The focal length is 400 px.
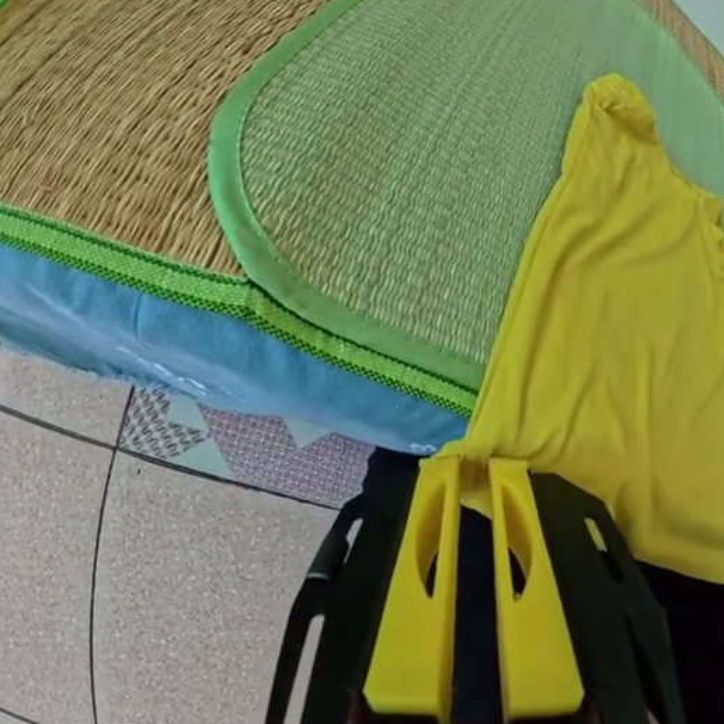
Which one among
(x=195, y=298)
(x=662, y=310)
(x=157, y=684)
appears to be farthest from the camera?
(x=157, y=684)

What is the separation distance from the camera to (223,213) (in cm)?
19.1

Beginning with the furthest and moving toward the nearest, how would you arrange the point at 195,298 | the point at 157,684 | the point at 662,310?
the point at 157,684, the point at 662,310, the point at 195,298

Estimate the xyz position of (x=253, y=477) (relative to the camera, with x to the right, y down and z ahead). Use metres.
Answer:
(-0.229, 0.221, 0.788)

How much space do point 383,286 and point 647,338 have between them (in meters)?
0.228

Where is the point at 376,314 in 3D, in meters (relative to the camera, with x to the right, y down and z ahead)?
(0.007, -0.025, 0.212)

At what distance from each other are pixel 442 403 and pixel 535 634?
0.557ft

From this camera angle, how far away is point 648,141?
1.088 feet

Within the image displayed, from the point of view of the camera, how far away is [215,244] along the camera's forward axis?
0.193 metres

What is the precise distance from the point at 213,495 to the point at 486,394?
705mm

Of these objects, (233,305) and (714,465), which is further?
(714,465)

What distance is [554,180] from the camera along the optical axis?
0.280 metres

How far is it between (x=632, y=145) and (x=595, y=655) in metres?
0.449

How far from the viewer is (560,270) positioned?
25.2cm

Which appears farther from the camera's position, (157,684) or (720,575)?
(157,684)

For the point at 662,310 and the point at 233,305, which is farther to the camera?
the point at 662,310

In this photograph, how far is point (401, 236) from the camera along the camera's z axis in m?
0.225

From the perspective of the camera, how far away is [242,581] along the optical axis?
74.5 centimetres

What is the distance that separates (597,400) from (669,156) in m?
0.380

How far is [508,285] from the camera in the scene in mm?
244

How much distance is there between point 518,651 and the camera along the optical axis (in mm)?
53

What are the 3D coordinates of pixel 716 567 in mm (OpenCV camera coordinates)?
(431, 232, 303)

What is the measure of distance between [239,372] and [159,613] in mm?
764
